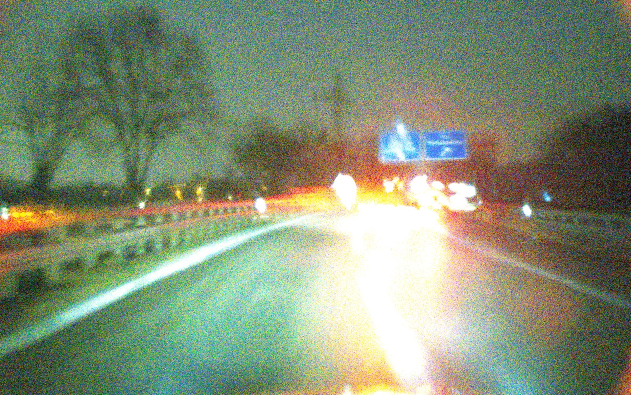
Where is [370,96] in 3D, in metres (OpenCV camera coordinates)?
(5.65, -10.65, 60.67)

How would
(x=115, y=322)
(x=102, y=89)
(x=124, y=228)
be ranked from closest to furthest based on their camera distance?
1. (x=115, y=322)
2. (x=124, y=228)
3. (x=102, y=89)

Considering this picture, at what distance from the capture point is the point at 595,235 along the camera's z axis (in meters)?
17.8

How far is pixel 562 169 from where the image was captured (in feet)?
92.9

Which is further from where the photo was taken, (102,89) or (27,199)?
(27,199)

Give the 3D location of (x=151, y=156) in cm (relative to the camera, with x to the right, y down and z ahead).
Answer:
(-774, -162, 2424)

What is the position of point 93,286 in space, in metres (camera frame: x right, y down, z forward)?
(-3.48, 1.34, 8.14)

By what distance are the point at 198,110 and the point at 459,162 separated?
41.3 m

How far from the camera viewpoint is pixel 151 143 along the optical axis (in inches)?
950

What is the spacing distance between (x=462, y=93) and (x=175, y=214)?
49090 millimetres

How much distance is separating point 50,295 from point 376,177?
5480 centimetres

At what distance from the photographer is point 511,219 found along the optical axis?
2895cm

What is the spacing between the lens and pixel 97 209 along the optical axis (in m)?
9.74

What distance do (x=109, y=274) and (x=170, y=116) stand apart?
14.2 metres

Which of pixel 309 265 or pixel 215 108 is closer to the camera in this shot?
pixel 309 265

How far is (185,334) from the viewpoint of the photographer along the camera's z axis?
5.79 metres

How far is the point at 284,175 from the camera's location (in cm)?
4935

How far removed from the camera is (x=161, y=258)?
12000mm

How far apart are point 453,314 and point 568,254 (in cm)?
979

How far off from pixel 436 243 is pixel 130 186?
15.2 meters

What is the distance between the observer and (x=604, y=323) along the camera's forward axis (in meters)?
6.85

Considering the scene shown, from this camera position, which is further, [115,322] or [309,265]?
[309,265]

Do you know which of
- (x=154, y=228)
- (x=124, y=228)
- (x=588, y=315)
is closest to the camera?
(x=588, y=315)
